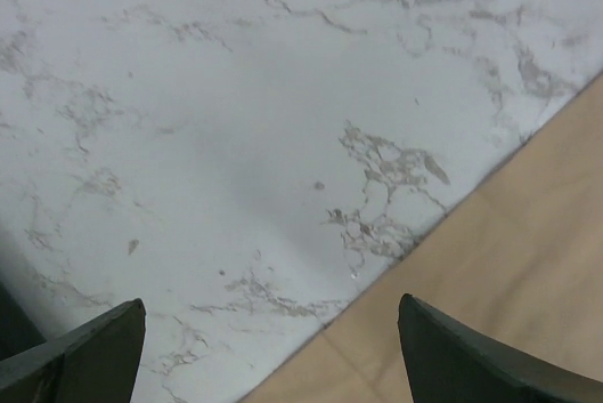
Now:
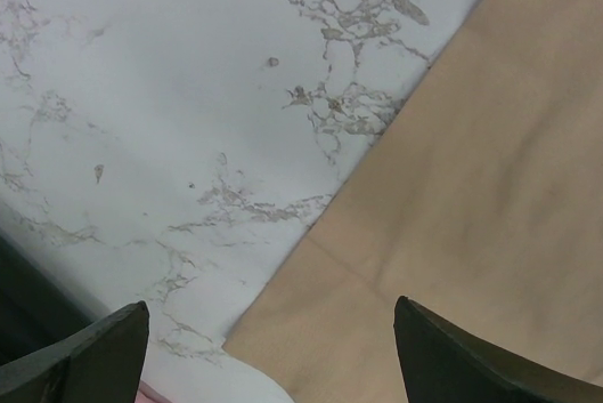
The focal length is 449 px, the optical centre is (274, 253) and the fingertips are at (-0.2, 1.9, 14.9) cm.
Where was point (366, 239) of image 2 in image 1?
[373, 344]
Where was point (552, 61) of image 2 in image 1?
[537, 229]
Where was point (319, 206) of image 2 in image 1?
[337, 309]
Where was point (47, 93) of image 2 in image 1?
[101, 169]
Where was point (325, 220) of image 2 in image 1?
[340, 322]
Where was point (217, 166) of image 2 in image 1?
[250, 260]
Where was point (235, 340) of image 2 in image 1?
out of view
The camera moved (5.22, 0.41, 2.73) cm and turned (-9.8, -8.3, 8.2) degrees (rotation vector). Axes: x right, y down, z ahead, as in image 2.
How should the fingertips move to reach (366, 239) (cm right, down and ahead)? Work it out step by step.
Match in image 1: (373, 344)
Lens distortion: small
With the camera's turn undone = (373, 344) rotated by (9.8, 8.3, -8.2) degrees = (448, 248)
Disparity in x = 448 − 366 = 82 px
Pixels from centre = 448 − 274 = 174 px
Depth = (focal length × move right − pixels from centre × move ahead) / disparity = (449 × 5.22 − 174 × 2.73) / 82 = (2343.78 − 475.02) / 82 = 1868.76 / 82 = 22.8 cm
Right of the camera = (x − centre x) × depth / focal length = (366 − 274) × 22.8 / 449 = 4.7 cm
Down from the camera = (y − centre y) × depth / focal length = (239 − 253) × 22.8 / 449 = -0.7 cm
Offset = (right, down, depth) − fingertips = (4.7, -0.7, 22.8) − (-0.2, 1.9, 14.9) = (4.9, -2.6, 7.9) cm
Would closing now pinch that exact spot? no
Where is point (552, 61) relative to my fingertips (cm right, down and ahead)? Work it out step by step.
Match in image 1: (537, 229)
Lens distortion: small
With the camera's turn undone = (537, 229) rotated by (9.8, 8.3, -8.2) degrees = (631, 96)
Disparity in x = 631 − 552 = 79 px
Pixels from centre = 631 − 274 = 357 px
Depth = (focal length × move right − pixels from centre × move ahead) / disparity = (449 × 5.22 − 357 × 2.73) / 79 = (2343.78 − 974.61) / 79 = 1369.17 / 79 = 17.3 cm
Right of the camera ≈ 10.9 cm
Down from the camera ≈ -7.5 cm
Offset = (right, down, depth) − fingertips = (10.9, -7.5, 17.3) − (-0.2, 1.9, 14.9) = (11.1, -9.4, 2.4) cm
Would closing now pinch that exact spot? no
